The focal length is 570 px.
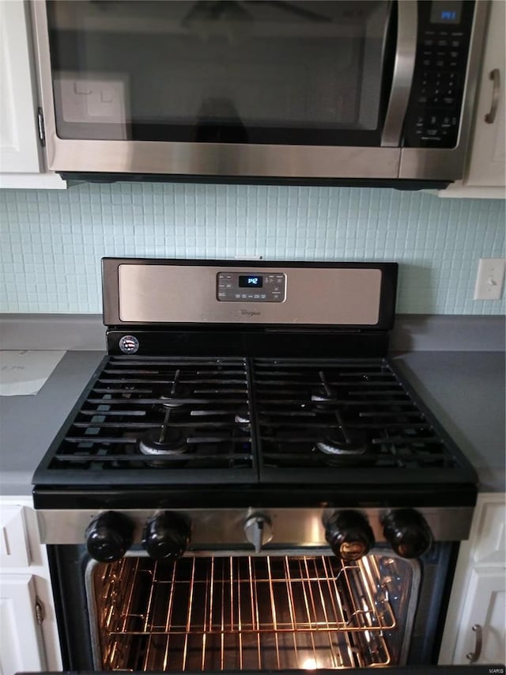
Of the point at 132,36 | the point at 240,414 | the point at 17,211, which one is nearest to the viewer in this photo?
the point at 132,36

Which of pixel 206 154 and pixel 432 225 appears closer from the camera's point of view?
pixel 206 154

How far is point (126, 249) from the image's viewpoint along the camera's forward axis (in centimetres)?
144

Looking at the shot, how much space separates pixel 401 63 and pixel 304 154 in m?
0.22

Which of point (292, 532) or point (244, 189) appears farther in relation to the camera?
point (244, 189)

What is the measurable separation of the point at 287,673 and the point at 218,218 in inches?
39.2

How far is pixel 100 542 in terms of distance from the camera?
36.2 inches

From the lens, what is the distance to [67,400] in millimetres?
1231

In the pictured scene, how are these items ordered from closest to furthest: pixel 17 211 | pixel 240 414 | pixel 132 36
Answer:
pixel 132 36 < pixel 240 414 < pixel 17 211

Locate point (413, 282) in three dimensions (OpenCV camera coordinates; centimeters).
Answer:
(43, -14, 151)

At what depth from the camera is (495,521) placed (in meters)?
1.06

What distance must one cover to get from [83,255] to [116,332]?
22 cm

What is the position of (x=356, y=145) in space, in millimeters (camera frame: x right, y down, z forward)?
(190, -353, 1045)

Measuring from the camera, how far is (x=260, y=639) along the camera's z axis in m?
1.32

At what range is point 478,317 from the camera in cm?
153

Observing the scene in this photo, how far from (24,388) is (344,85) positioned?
0.92m

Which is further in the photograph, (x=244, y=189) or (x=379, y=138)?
(x=244, y=189)

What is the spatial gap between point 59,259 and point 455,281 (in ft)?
3.40

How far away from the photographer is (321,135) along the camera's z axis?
1.04 meters

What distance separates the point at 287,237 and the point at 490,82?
1.89 feet

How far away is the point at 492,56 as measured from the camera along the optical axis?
41.2 inches

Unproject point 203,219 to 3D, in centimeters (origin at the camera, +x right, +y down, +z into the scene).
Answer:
(-12, -30, 143)

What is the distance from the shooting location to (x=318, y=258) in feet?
4.83
